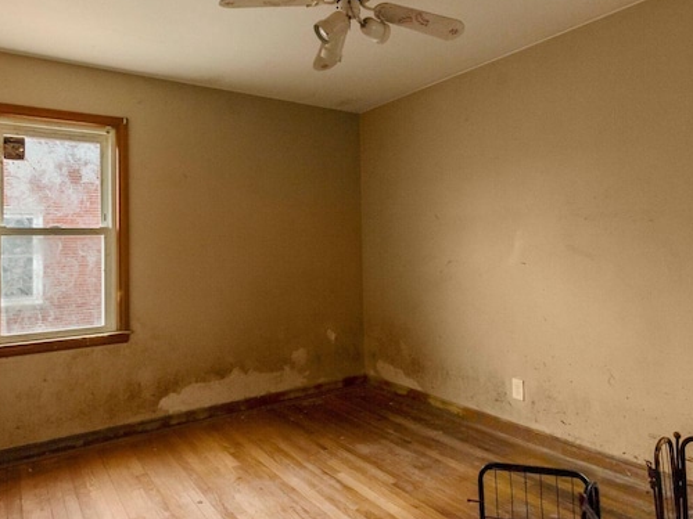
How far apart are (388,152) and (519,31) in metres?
1.57

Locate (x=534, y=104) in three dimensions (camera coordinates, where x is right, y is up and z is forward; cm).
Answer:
(117, 97, 299)

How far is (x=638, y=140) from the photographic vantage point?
98.4 inches

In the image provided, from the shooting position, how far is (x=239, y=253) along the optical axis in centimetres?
379

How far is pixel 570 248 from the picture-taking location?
2848mm

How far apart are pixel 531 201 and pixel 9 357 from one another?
10.9ft

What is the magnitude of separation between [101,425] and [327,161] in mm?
2623

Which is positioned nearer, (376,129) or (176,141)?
(176,141)

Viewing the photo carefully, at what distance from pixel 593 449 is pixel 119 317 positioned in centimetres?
302

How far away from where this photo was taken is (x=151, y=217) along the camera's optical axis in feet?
11.2

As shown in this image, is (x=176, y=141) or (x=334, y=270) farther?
(x=334, y=270)

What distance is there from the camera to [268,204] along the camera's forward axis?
12.9 ft

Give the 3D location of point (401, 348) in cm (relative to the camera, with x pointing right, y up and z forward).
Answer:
(46, -73, 411)

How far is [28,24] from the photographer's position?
100 inches

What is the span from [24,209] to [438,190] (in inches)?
110

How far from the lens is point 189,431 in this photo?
3431 millimetres

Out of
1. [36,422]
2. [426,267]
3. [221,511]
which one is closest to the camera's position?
[221,511]

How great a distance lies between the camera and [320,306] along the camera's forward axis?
4.23m

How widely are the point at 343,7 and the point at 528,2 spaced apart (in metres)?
1.05

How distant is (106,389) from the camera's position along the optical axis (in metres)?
3.27

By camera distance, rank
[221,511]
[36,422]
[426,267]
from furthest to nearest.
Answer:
[426,267] → [36,422] → [221,511]

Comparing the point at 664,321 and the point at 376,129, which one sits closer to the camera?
the point at 664,321

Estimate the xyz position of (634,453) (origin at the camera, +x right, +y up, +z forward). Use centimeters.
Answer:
(150, -101, 260)
